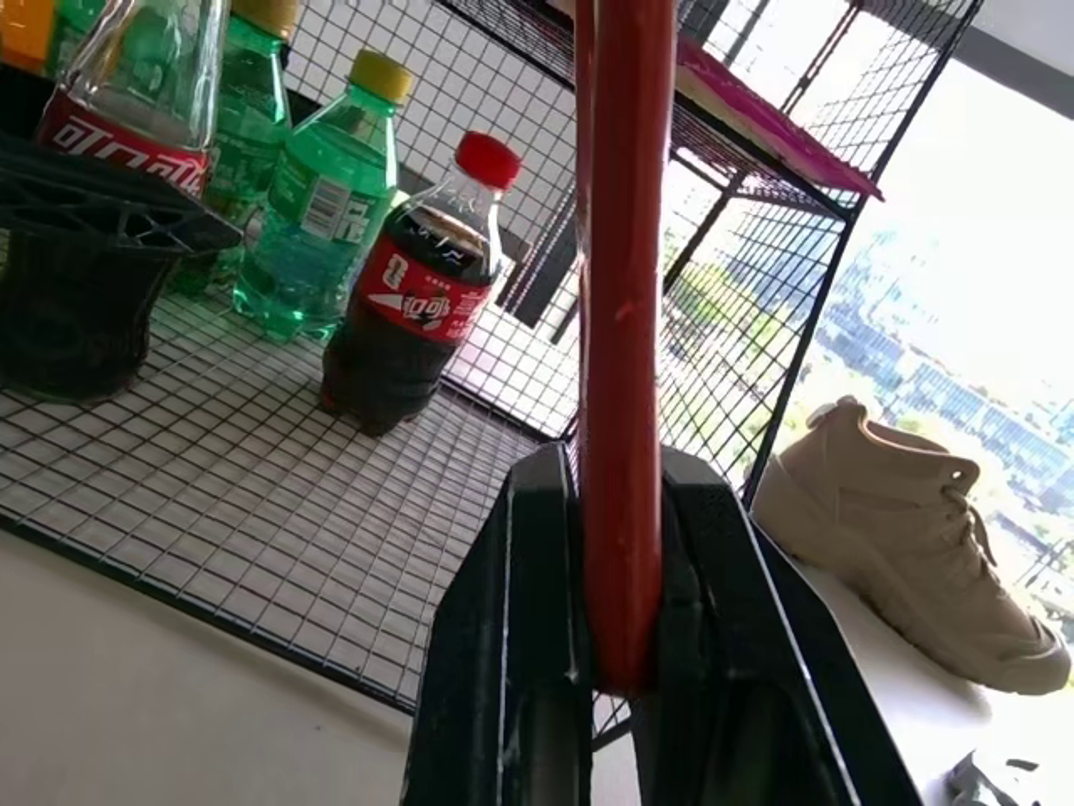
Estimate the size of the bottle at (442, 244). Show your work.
True span ≈ 14.8 cm
Opposite edges: (359, 418), (494, 138)
Apparent span = √((494 − 359)² + (418 − 138)²) = 311 px
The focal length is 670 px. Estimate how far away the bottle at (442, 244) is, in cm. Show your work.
Depth = focal length × true span ÷ apparent span = 670 × 14.8 ÷ 311 = 31.9 cm
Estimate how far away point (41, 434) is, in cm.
23.2
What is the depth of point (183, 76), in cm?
22.7
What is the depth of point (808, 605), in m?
0.06
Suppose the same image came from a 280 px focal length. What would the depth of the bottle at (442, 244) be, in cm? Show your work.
Depth = focal length × true span ÷ apparent span = 280 × 14.8 ÷ 311 = 13.3 cm
